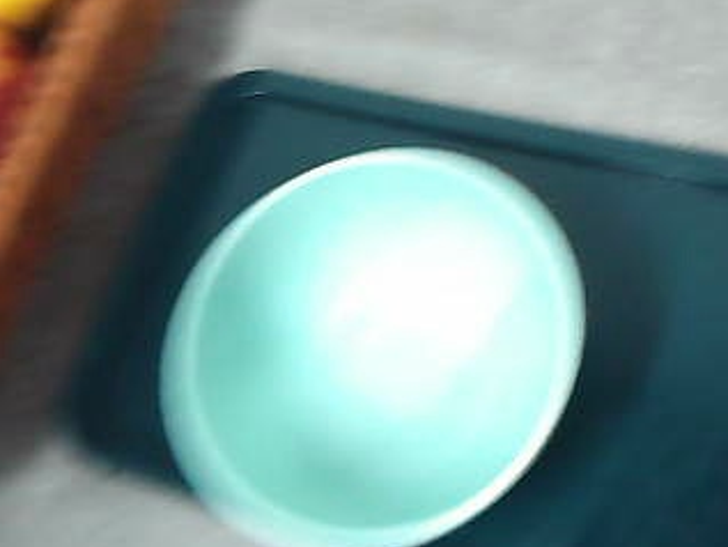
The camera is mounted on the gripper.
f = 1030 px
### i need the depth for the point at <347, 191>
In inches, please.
13.3 inches

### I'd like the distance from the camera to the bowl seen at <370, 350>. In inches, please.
14.0 inches

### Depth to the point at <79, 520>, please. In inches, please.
14.6 inches

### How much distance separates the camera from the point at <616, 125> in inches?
14.5 inches

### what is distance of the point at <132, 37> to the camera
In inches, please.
16.7 inches

